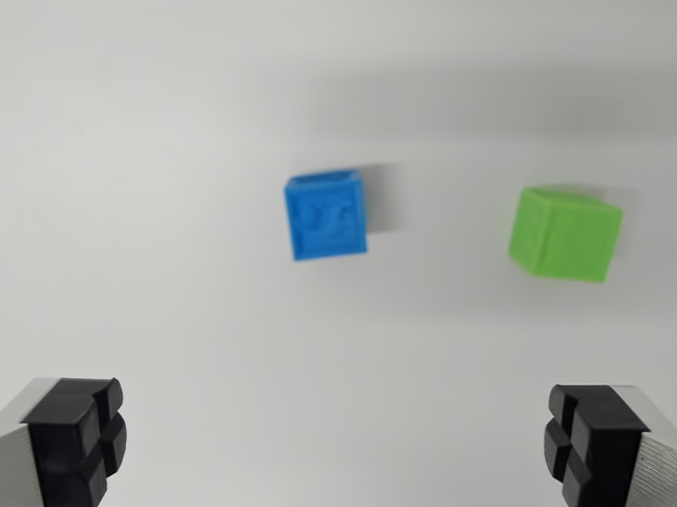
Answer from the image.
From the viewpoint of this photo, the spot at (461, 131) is 0.412 m away.
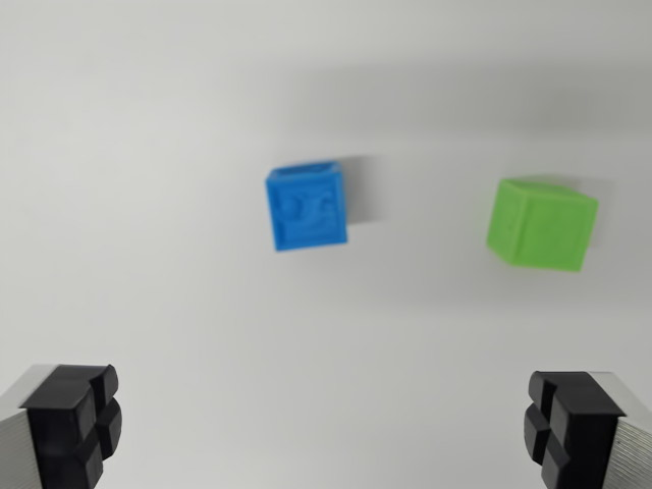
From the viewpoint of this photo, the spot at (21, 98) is 0.391 m away.
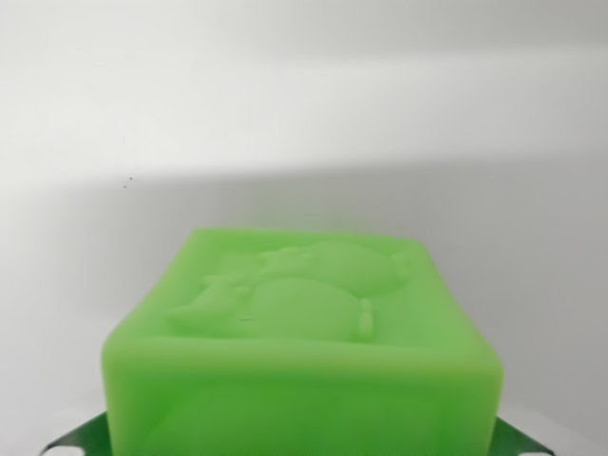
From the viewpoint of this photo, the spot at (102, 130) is 0.120 m away.
